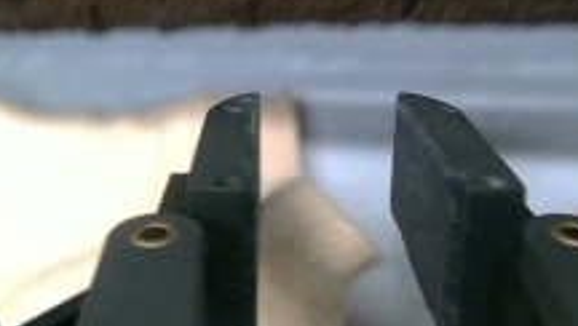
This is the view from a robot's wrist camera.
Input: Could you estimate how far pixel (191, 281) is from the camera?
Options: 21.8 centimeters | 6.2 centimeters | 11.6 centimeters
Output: 6.2 centimeters
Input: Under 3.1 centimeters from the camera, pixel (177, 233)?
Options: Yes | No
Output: No
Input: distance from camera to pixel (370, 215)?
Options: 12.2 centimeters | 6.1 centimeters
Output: 12.2 centimeters
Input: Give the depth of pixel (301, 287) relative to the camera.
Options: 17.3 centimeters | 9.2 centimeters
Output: 9.2 centimeters
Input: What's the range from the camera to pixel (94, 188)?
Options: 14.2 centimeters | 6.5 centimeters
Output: 14.2 centimeters
